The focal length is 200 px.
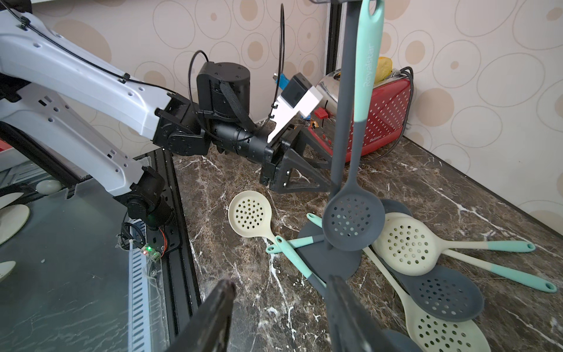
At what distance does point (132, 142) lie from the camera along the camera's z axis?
668 mm

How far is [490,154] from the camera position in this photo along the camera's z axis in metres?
0.50

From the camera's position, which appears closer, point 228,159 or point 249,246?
point 249,246

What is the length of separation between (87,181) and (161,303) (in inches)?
20.17

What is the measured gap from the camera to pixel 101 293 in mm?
415

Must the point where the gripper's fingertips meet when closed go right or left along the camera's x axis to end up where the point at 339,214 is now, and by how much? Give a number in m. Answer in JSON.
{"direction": "right", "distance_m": 0.092}

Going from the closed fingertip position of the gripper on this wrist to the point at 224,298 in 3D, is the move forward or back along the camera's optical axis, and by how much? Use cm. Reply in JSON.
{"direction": "back", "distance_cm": 1.7}

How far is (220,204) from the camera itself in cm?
53.9

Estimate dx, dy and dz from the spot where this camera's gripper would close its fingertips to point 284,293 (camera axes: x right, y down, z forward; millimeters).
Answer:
(7, 168, 293)

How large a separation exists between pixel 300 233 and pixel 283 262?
0.07 meters

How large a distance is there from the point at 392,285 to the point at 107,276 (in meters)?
0.60

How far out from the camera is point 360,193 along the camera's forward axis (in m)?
0.29

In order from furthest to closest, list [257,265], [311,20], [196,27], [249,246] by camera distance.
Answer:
[311,20] → [196,27] → [249,246] → [257,265]

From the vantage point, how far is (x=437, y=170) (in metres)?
0.55

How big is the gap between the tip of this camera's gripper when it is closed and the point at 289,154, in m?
0.19

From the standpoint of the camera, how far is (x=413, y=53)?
1.867 feet

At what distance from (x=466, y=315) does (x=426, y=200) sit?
250mm

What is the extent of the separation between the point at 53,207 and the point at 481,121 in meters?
1.20

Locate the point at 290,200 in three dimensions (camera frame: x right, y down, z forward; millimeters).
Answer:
(26, 64, 528)

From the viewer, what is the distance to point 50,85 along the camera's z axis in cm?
24.7

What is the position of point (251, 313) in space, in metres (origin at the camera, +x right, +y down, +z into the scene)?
(-0.055, 0.244, 0.372)

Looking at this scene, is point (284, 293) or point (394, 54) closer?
point (284, 293)

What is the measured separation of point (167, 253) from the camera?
0.46 meters

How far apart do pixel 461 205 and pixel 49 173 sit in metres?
1.13

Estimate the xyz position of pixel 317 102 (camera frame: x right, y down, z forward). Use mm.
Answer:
(47, -86, 251)

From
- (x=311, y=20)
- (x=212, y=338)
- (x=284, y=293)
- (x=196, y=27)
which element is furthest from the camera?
(x=311, y=20)
